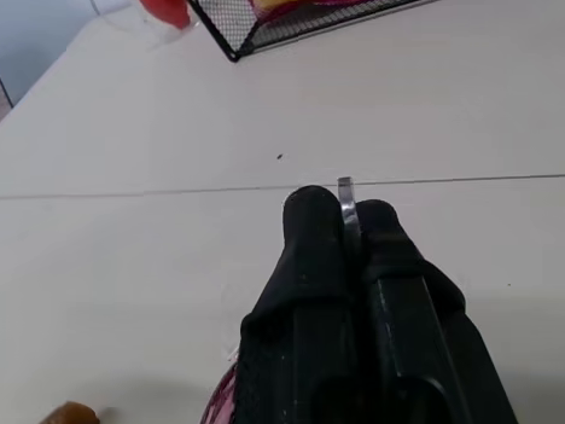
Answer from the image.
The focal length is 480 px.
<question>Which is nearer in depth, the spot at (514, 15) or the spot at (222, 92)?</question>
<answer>The spot at (514, 15)</answer>
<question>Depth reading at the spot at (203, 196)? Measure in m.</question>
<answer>0.326m</answer>
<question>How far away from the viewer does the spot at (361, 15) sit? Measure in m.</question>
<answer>0.354m</answer>
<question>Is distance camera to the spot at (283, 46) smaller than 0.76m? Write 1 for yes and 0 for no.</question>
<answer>1</answer>
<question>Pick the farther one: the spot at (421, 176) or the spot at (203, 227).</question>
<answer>The spot at (203, 227)</answer>
